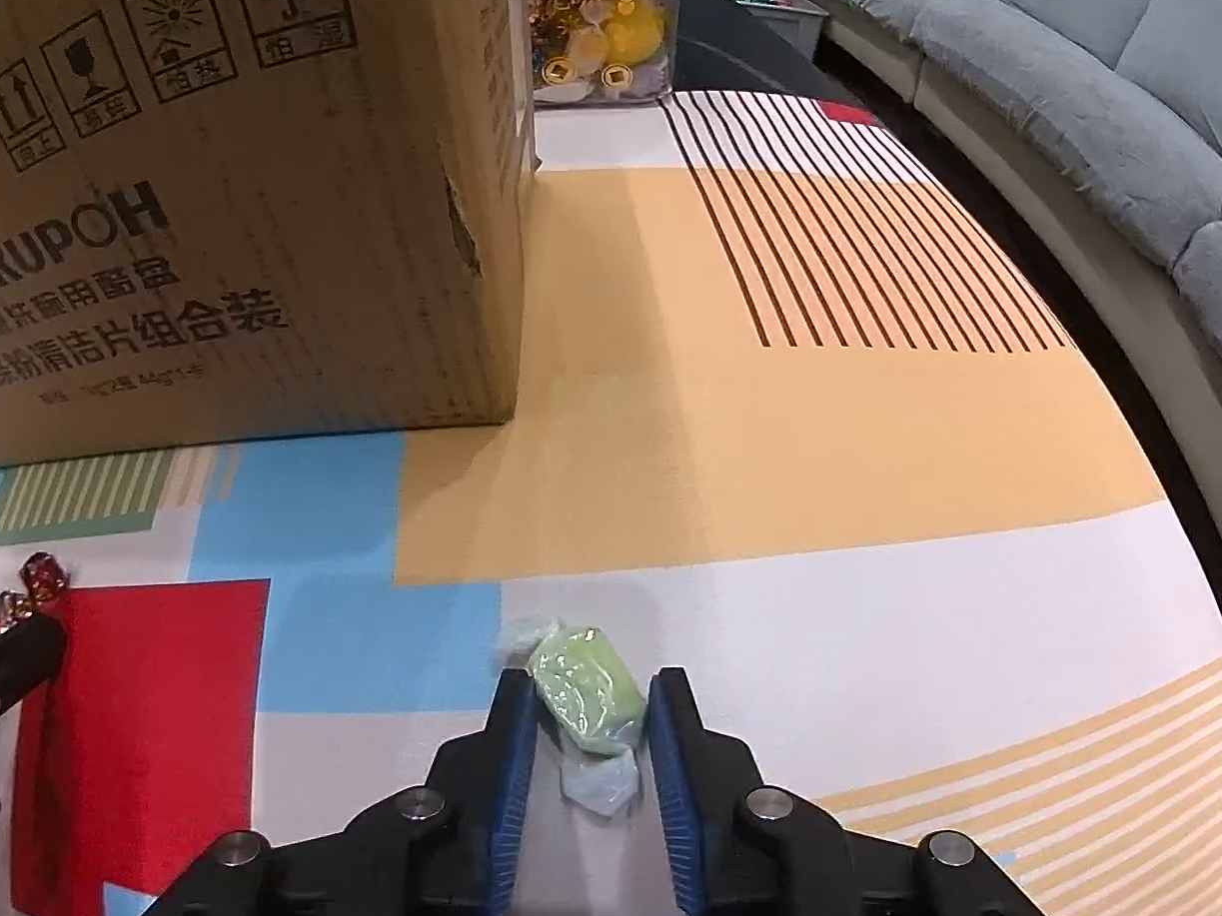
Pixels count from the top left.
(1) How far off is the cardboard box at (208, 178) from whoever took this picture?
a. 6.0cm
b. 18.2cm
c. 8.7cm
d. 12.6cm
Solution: c
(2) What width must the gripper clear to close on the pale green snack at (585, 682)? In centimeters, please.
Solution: 1.7cm.
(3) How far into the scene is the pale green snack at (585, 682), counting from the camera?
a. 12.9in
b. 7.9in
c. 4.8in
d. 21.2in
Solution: c
